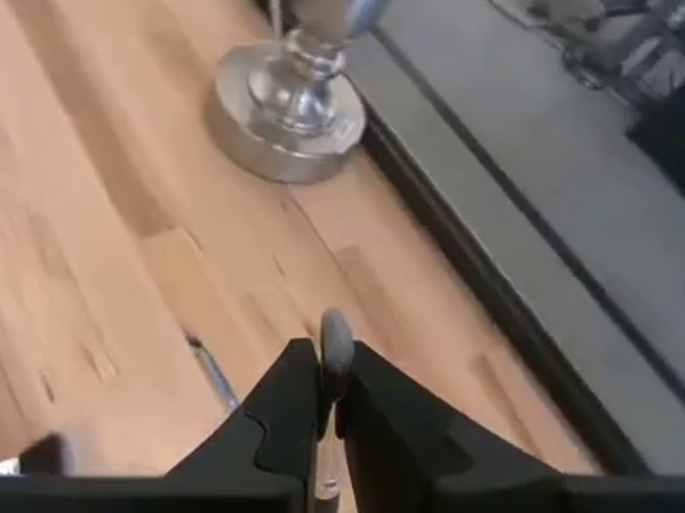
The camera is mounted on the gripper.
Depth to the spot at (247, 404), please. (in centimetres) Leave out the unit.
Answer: 7.5
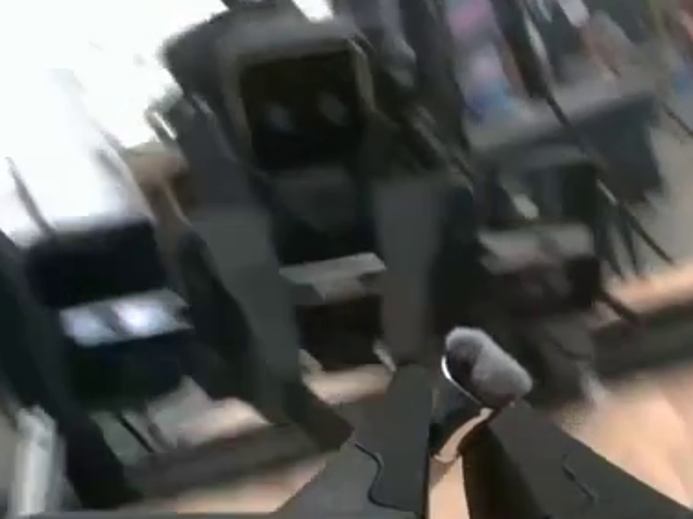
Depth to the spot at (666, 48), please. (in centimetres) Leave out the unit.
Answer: 372.0
